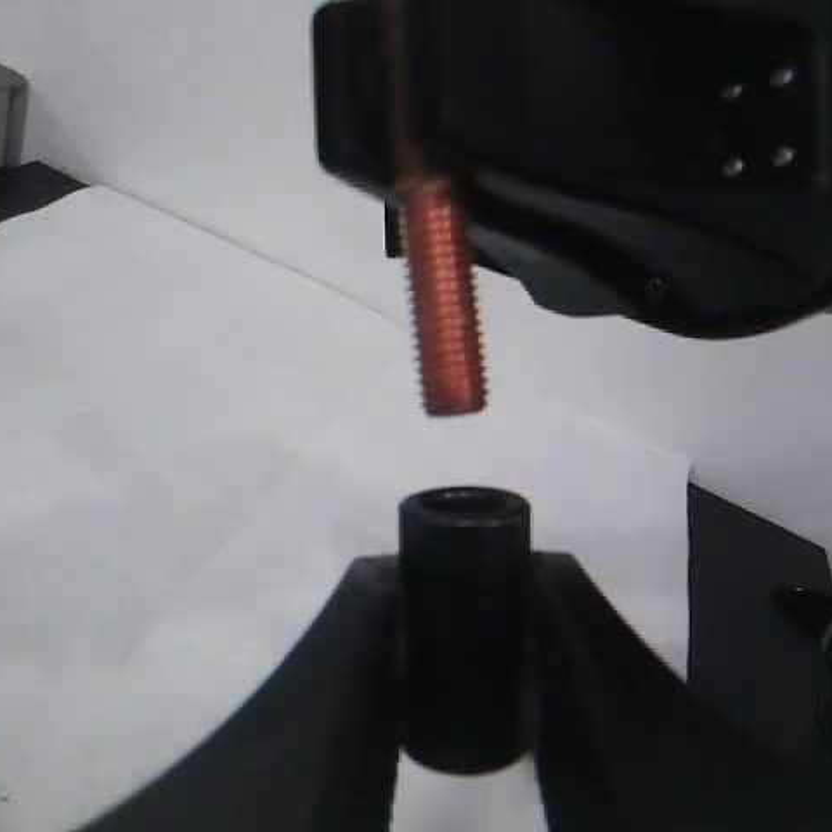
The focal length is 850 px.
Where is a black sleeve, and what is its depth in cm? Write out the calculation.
Position in the image: (463, 650)
Endpoints: (466, 487), (466, 773)
Apparent span = 773 - 487 = 286 px
Actual span ≈ 3.6 cm
Distance from the camera = focal length × actual span / apparent span = 850 × 3.6 / 286 = 10.7 cm
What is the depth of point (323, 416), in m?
0.605
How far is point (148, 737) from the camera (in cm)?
38.0
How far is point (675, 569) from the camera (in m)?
0.603
